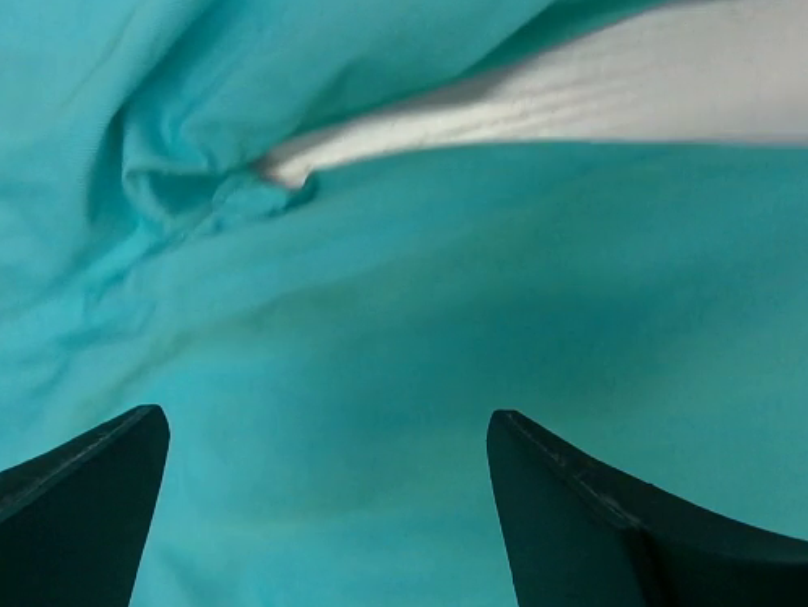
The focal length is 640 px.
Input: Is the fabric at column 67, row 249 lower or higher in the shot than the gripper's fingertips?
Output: In the shot, the fabric at column 67, row 249 appears higher than the gripper's fingertips.
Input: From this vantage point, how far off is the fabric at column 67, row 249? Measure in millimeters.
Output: Its depth is about 238 millimeters.
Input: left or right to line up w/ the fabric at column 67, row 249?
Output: Left, I think.
